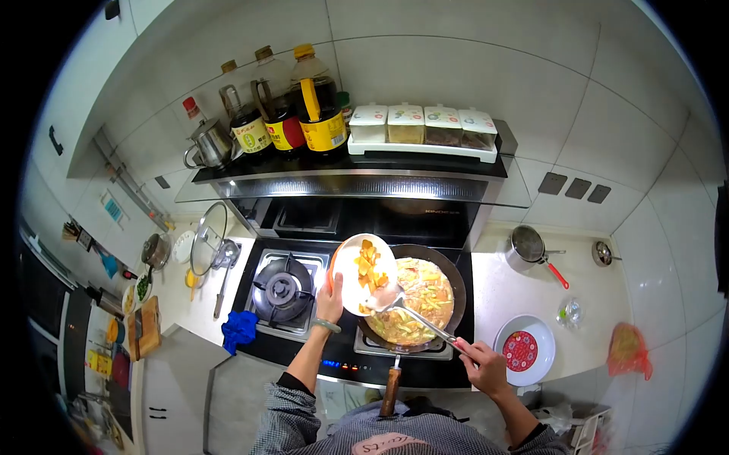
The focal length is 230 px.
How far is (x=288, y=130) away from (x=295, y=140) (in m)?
0.032

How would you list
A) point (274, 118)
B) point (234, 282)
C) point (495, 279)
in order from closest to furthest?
point (274, 118)
point (495, 279)
point (234, 282)

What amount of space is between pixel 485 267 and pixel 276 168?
741 millimetres

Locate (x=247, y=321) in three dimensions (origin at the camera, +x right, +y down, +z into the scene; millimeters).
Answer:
(-463, 290, 703)

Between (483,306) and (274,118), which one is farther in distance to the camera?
(483,306)

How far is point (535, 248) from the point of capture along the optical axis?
2.248ft

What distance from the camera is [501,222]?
0.815 metres

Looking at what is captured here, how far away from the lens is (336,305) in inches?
18.52

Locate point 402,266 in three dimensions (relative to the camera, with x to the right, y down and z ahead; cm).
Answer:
(7.6, 8.3, 71.6)

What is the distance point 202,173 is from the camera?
52.1cm

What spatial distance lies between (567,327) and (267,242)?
1243 millimetres

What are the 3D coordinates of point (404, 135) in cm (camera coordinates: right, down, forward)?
(5.2, -19.9, 41.6)

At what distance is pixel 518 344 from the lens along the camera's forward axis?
60.8 centimetres

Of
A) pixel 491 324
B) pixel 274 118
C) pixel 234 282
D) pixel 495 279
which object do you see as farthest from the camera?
pixel 234 282

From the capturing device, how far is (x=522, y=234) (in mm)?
697

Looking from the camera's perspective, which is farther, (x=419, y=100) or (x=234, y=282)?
(x=234, y=282)

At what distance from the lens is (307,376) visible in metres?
0.391

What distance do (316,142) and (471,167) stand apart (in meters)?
0.321

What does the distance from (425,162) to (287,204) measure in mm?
727

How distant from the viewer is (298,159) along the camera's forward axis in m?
0.504

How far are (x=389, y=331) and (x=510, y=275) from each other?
483 mm

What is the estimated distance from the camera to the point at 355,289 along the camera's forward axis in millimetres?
559

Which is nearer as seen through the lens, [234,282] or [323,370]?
[323,370]
